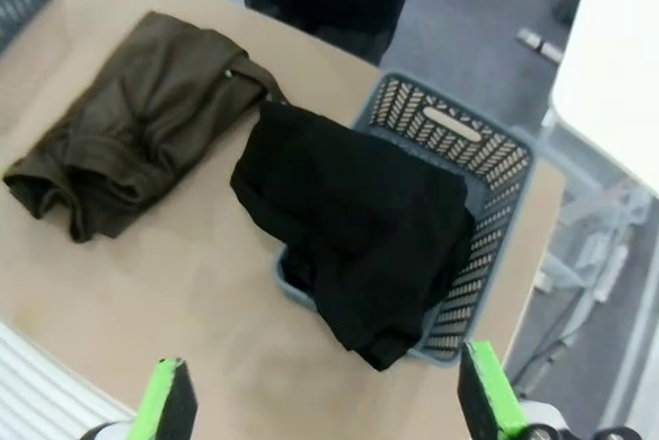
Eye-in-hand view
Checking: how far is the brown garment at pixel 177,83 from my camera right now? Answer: Around 0.566 metres.
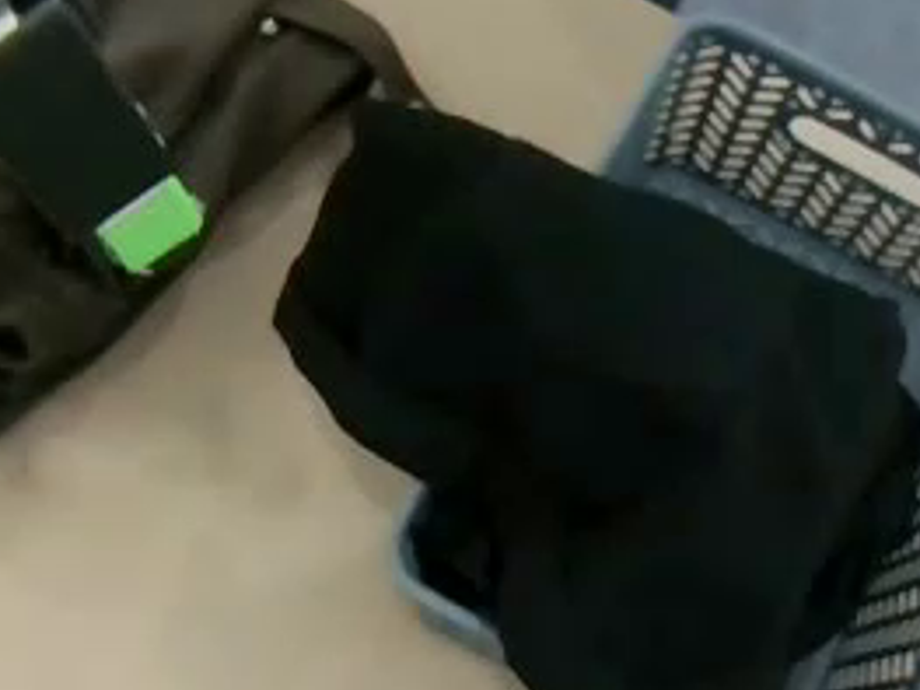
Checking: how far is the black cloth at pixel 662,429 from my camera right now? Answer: Around 0.436 metres.
